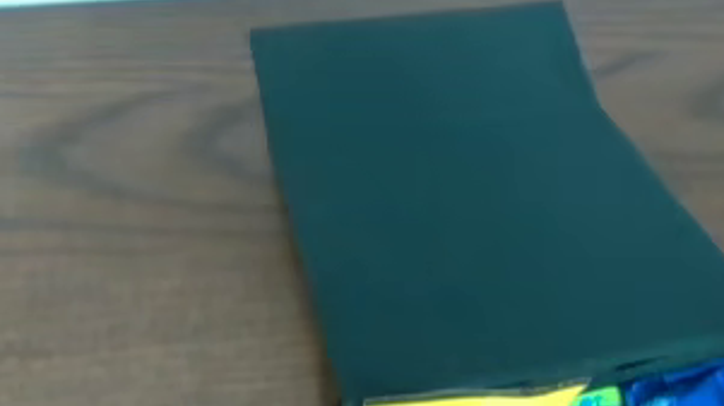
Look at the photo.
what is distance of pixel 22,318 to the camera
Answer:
37.9 cm.
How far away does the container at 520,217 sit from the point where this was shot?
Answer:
39.7 cm.
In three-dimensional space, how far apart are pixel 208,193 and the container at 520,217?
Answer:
16.5 cm.
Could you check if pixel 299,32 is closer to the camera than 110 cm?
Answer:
Yep.
